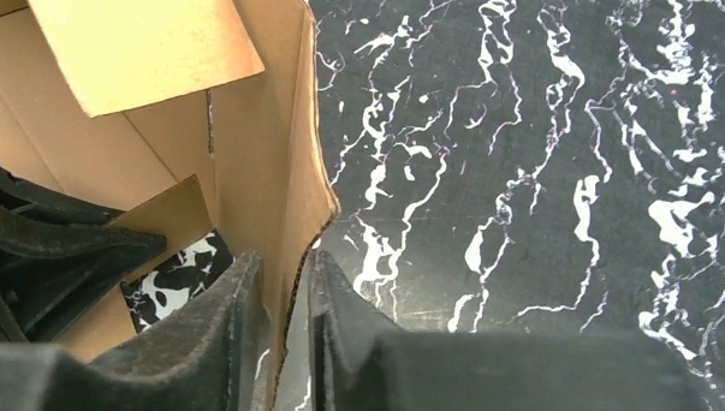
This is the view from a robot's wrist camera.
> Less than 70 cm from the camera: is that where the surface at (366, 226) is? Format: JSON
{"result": true}
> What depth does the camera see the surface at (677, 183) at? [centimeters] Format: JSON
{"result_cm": 35.8}
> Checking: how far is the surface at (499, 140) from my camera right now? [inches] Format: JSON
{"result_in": 14.2}
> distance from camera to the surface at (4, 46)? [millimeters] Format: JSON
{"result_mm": 350}
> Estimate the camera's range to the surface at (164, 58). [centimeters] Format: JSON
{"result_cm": 13.6}
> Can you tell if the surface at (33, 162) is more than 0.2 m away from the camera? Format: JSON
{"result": true}
